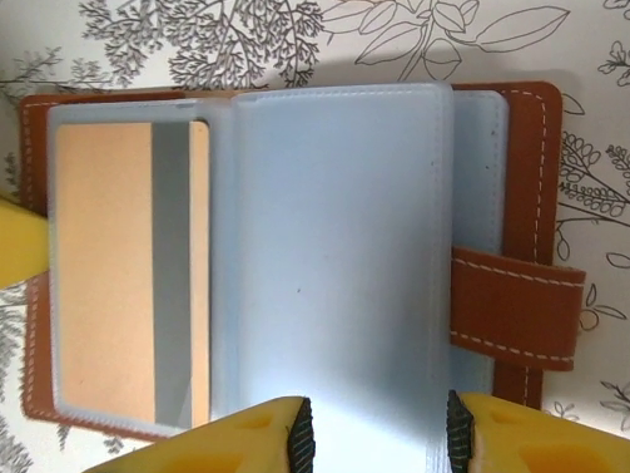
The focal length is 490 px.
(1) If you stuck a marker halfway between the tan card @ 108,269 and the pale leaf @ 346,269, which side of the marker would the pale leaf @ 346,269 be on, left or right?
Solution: right
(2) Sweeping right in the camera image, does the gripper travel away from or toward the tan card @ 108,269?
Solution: away from
